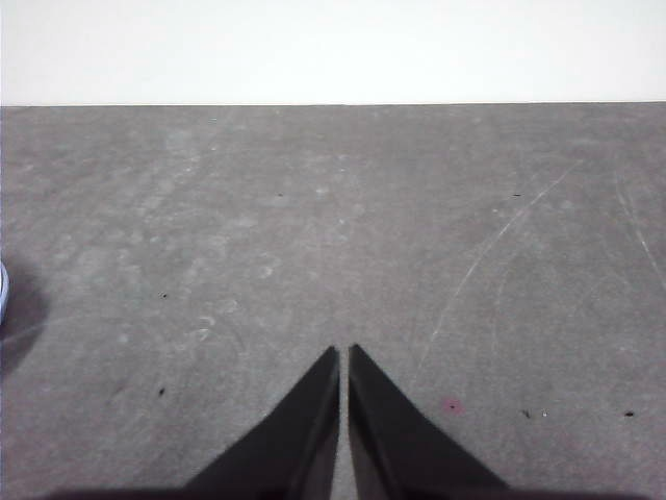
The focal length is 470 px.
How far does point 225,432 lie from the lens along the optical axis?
0.778 ft

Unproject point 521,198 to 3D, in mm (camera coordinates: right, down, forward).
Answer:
(170, -47, 444)

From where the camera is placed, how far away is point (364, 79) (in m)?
0.66

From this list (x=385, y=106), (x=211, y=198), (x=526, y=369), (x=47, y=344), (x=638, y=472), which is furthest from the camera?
(x=385, y=106)

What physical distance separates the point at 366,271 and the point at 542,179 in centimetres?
23.8

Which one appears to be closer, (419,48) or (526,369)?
(526,369)

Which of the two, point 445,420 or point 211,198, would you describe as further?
point 211,198

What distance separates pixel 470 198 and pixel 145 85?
503mm

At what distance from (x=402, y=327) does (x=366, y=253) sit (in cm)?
8.7

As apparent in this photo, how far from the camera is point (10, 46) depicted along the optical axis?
653mm

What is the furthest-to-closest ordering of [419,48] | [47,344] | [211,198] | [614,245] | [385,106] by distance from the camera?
[385,106] → [419,48] → [211,198] → [614,245] → [47,344]

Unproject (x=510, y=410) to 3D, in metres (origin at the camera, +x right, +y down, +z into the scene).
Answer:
(0.088, 0.085, 0.246)

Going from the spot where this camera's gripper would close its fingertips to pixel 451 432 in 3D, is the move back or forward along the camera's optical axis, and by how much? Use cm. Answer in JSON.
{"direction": "forward", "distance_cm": 11.3}

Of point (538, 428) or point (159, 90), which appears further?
point (159, 90)

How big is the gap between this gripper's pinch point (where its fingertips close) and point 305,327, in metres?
0.18

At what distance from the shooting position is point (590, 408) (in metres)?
0.25

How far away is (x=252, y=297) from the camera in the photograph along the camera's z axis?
32.7 centimetres

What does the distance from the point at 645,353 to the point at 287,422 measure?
0.894ft

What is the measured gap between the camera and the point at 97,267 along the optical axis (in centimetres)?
35.9

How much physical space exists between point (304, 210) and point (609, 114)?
0.47 metres

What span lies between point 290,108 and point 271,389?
0.51m

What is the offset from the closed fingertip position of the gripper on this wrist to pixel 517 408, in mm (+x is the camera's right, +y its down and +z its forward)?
(91, 54, 124)

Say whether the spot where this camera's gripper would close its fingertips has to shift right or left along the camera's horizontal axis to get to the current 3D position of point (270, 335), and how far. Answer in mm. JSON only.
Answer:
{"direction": "left", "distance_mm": 46}

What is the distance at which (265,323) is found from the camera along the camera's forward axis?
1.000ft

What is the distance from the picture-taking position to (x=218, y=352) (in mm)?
284

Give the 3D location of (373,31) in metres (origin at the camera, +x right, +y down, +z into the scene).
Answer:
(0.042, -0.289, 0.627)

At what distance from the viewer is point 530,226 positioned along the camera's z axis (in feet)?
1.32
